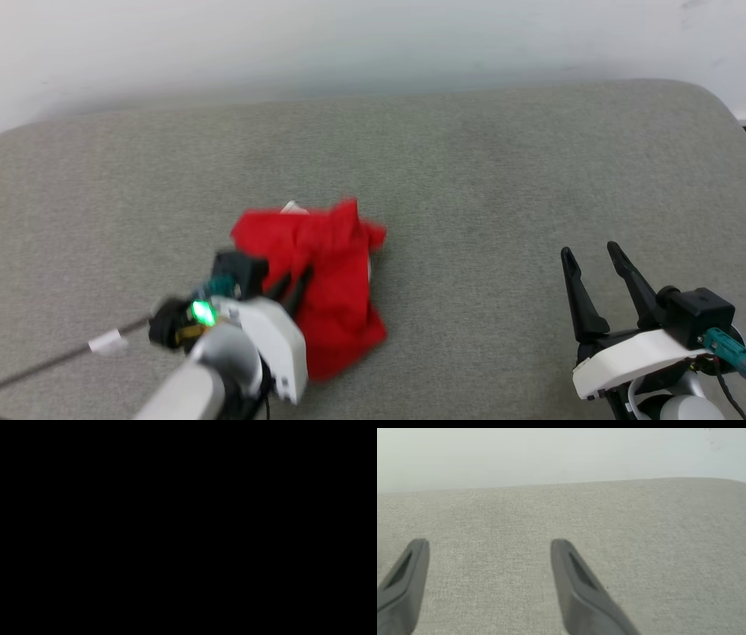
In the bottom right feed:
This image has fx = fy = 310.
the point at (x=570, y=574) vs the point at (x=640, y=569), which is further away The point at (x=640, y=569)
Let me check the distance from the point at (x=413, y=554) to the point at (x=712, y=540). Around 33.8 centimetres
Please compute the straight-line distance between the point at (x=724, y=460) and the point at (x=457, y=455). Around 53.9 centimetres
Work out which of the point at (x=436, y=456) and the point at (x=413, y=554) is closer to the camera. The point at (x=413, y=554)
